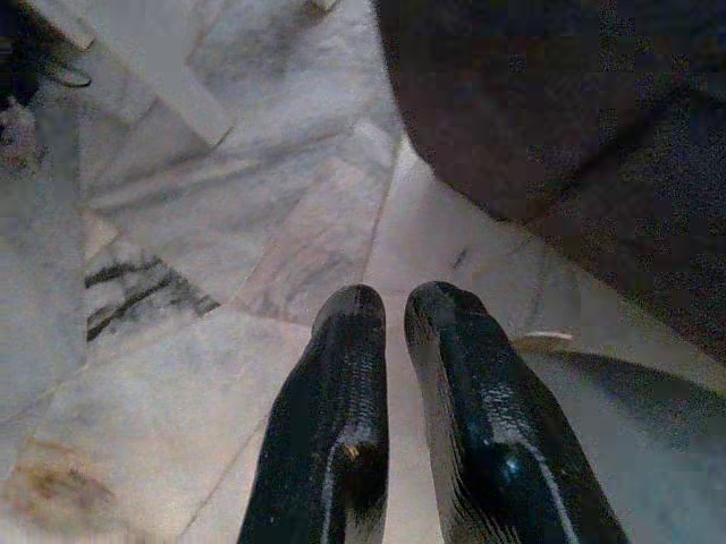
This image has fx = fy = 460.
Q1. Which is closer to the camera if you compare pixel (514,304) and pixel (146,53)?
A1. pixel (146,53)

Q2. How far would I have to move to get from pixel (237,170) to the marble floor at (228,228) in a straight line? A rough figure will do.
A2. 93 mm

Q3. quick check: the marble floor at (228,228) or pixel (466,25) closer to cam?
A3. pixel (466,25)

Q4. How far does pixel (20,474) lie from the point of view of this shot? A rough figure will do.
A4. 663 mm

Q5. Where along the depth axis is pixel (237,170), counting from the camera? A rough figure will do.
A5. 707 mm

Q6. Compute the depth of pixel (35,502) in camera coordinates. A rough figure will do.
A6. 653 mm

